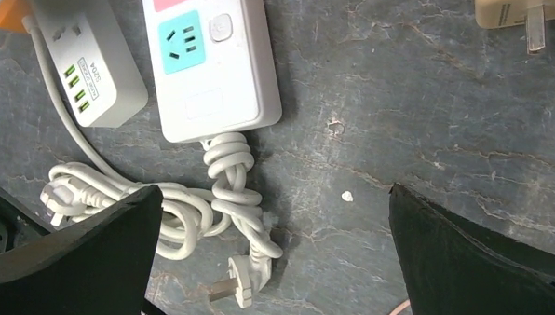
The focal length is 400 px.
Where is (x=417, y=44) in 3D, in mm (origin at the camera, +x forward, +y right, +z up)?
(219, 77, 62)

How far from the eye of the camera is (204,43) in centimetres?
24.5

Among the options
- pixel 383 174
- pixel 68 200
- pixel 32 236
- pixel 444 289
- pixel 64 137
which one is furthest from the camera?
pixel 32 236

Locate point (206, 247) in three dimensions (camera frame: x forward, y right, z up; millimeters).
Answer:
(294, -52, -65)

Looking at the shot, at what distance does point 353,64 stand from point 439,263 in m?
0.16

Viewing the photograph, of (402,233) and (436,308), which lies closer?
(436,308)

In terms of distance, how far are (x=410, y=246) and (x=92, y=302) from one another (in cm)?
9.1

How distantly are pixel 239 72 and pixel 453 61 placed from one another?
118 mm

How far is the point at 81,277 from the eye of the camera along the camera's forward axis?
91 millimetres

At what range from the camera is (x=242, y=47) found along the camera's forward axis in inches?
9.20

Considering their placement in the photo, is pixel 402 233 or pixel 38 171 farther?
pixel 38 171

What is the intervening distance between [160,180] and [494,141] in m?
0.23

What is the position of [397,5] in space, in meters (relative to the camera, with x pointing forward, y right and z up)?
(0.222, 0.067, 0.085)

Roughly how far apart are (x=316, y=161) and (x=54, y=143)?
25.5cm

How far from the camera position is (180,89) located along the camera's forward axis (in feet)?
0.84

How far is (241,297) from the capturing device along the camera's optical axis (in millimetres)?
250

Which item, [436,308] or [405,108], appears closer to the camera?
[436,308]

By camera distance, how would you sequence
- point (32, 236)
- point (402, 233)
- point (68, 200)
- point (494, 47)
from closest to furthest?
point (402, 233), point (494, 47), point (68, 200), point (32, 236)

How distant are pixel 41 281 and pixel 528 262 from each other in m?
0.09

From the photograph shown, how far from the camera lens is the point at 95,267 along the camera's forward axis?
9.8cm

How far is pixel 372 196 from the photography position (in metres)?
0.24

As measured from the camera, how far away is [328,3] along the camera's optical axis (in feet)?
0.79

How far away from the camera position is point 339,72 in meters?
0.24
